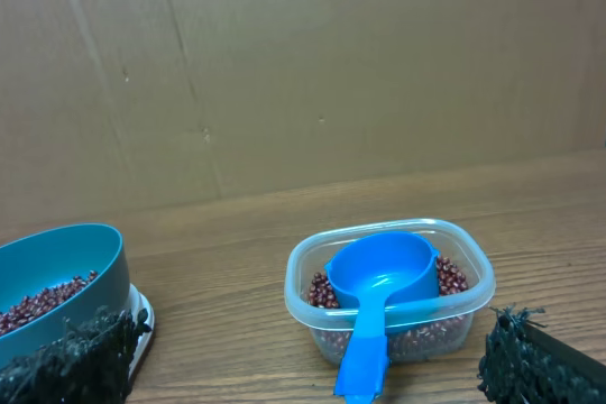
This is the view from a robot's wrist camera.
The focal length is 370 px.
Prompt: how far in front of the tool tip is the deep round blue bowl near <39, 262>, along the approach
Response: Estimated 9.3 in.

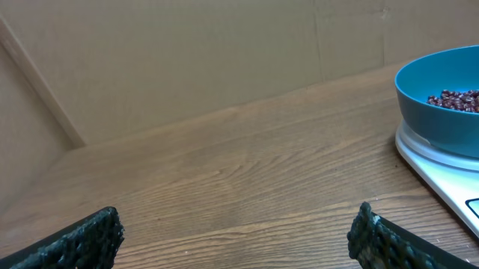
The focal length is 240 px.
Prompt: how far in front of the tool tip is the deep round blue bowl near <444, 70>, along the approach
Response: Estimated 9.9 in.

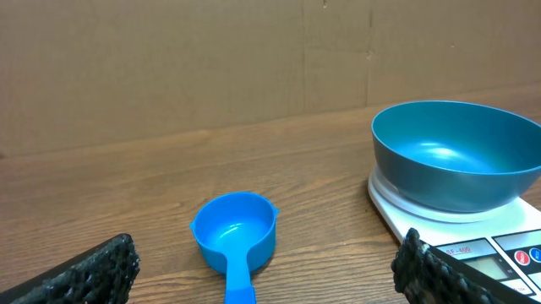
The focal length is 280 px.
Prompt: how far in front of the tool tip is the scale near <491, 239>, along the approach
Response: Estimated 5.2 in.

